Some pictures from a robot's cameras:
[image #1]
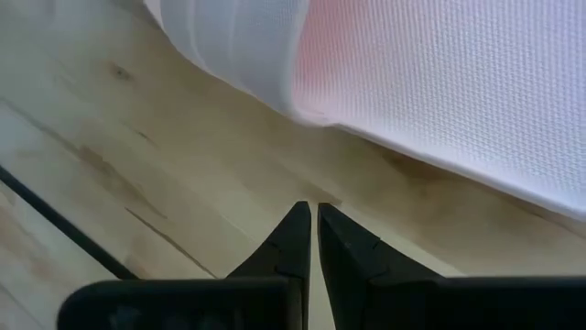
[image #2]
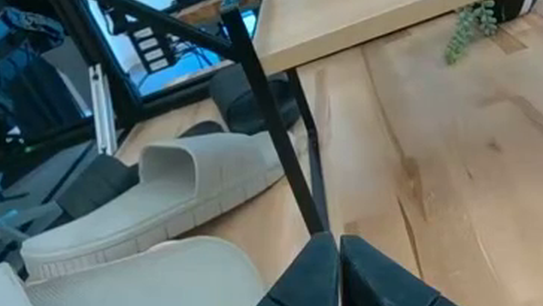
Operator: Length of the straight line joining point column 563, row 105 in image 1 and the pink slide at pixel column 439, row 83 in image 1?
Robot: roughly 4.1 cm
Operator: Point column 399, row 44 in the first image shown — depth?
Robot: Roughly 12.1 cm.
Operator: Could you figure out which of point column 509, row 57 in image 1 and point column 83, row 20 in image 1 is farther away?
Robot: Probably point column 83, row 20 in image 1.
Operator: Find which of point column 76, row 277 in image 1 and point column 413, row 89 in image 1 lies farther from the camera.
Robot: I think point column 76, row 277 in image 1.
